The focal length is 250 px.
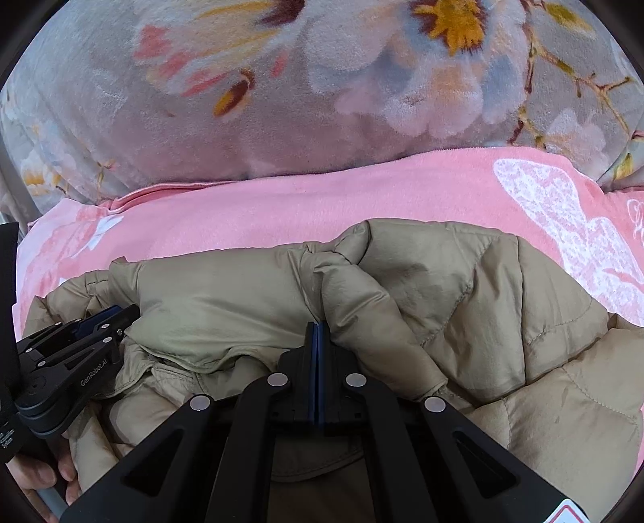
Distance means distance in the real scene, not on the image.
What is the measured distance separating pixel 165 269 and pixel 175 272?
0.47 inches

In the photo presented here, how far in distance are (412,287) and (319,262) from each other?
0.135 feet

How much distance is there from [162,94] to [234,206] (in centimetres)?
14.1

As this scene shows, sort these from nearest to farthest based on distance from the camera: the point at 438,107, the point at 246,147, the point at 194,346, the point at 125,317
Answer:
the point at 194,346 → the point at 125,317 → the point at 438,107 → the point at 246,147

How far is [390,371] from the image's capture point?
83mm

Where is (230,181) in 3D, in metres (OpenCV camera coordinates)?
(-0.114, -0.109, 0.280)

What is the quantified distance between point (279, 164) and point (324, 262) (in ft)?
0.616

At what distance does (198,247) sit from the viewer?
0.611 feet

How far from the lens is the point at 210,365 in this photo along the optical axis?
0.350ft

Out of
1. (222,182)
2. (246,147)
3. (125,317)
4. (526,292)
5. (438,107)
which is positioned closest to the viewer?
(526,292)

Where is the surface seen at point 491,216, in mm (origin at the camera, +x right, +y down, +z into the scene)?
(128, -41, 156)

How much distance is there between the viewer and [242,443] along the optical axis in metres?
0.046

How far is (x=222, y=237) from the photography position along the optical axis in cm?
18.9

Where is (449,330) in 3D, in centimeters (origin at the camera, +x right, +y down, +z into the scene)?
(5.4, 2.6, 9.5)

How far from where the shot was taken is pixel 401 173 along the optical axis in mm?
214

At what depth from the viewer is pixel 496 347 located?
78mm

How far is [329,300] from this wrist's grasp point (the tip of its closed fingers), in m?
0.037

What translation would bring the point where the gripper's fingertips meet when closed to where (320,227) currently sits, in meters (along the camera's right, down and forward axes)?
(-0.003, -0.066, 0.044)

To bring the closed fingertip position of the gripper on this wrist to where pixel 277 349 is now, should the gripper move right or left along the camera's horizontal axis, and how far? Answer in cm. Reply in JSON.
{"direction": "left", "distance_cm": 2.2}

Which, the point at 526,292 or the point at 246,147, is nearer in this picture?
the point at 526,292

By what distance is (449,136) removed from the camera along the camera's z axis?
0.210 meters

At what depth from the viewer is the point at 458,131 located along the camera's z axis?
202 millimetres

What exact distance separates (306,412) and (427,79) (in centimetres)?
24.1

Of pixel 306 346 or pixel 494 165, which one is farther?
pixel 494 165

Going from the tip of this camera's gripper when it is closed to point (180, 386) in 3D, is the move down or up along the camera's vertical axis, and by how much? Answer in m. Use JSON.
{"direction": "down", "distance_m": 0.023}

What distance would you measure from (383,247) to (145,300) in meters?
0.143

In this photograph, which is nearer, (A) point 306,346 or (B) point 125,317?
(A) point 306,346
